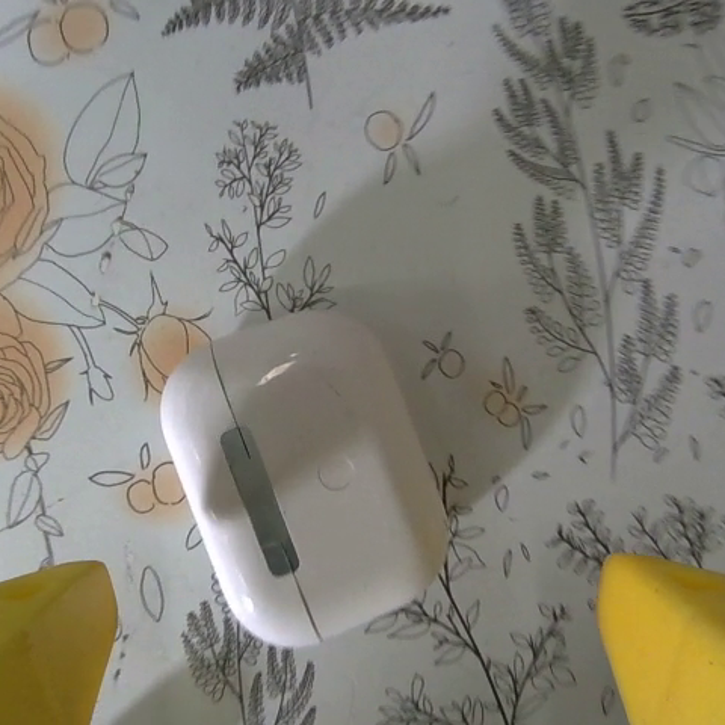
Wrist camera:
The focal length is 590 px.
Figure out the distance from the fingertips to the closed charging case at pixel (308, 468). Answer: approx 0.022 m
